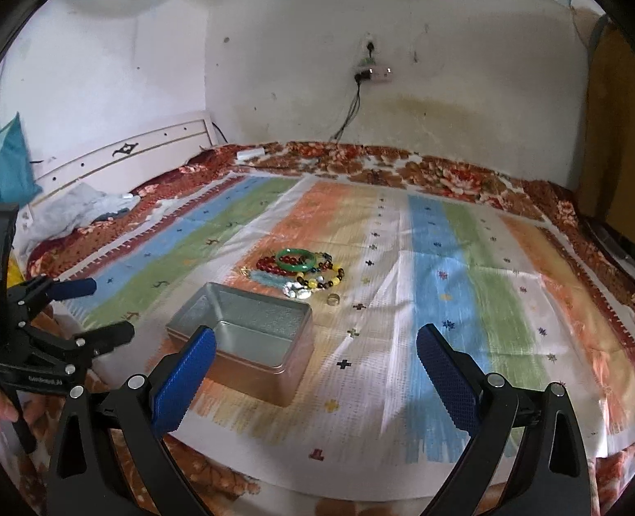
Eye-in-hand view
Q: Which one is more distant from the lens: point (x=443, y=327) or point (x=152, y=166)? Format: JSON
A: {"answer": "point (x=152, y=166)"}
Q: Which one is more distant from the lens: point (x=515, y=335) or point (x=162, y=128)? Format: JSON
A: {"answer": "point (x=162, y=128)"}
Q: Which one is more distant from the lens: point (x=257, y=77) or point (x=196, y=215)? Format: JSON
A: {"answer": "point (x=257, y=77)"}
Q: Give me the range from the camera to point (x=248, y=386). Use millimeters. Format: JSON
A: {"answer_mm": 222}
